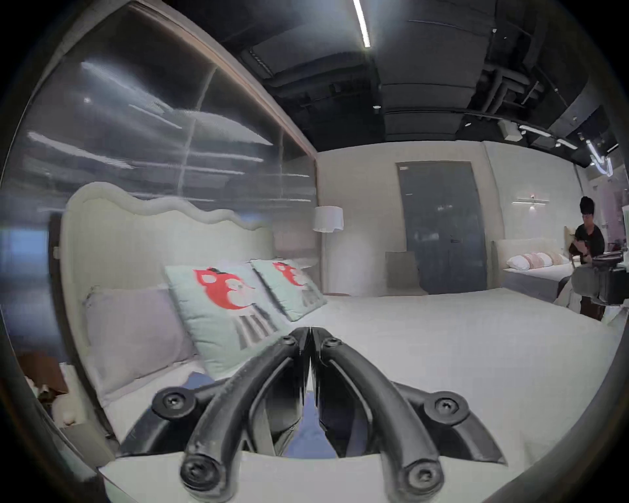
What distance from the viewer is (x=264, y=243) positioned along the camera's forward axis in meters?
1.513

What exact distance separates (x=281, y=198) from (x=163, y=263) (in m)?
1.489

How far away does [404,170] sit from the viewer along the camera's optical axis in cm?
266.5

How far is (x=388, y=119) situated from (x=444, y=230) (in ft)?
6.266

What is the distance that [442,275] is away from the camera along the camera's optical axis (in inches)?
96.58

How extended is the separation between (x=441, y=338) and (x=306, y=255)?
2.061 metres

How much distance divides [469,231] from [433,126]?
1.770 meters

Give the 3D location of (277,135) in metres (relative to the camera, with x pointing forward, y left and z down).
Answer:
(1.964, 0.456, -1.408)

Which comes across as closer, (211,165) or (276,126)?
(211,165)

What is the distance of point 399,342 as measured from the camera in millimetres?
575

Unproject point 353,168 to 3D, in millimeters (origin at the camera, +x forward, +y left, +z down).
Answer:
(2954, -662, -1419)

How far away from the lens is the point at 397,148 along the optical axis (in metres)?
2.692

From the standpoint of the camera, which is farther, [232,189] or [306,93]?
[306,93]

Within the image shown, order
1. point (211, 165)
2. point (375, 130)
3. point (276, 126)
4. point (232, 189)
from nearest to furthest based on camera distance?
point (211, 165), point (232, 189), point (276, 126), point (375, 130)

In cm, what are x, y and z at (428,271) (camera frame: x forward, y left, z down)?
(253.0, -175.0, 31.8)

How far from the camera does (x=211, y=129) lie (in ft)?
3.345

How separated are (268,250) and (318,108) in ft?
10.486

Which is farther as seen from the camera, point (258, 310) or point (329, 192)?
point (329, 192)

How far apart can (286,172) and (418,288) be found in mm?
2051

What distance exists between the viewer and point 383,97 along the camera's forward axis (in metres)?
1.732

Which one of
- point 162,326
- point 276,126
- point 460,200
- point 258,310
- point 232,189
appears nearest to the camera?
point 162,326

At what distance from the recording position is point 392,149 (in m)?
2.720

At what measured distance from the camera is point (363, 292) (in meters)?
2.825
